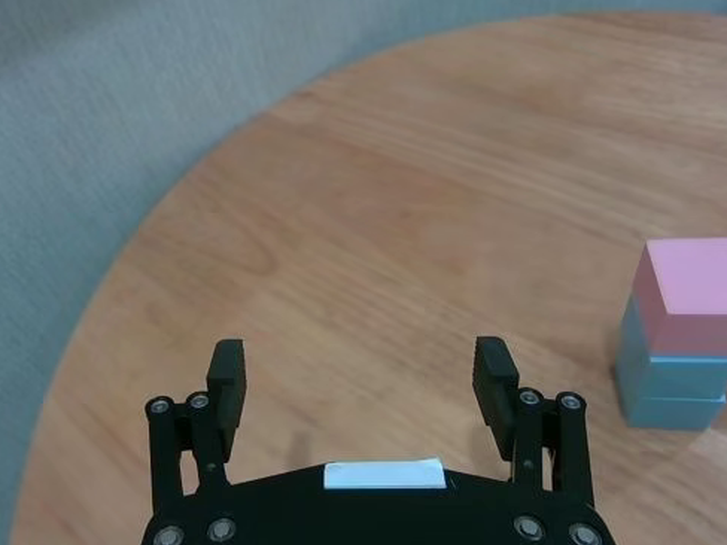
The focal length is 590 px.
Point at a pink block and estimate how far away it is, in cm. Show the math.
Location: (697, 289)
Edge pixels: (703, 238), (703, 355)
Apparent size = 355 - 238 = 117 px
True size ≈ 3.9 cm
Distance from the camera = focal length · true size / apparent size = 590 · 3.9 / 117 = 19.7 cm
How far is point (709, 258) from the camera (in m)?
0.19
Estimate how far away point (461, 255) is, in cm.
31.9
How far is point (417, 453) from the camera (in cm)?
25.4
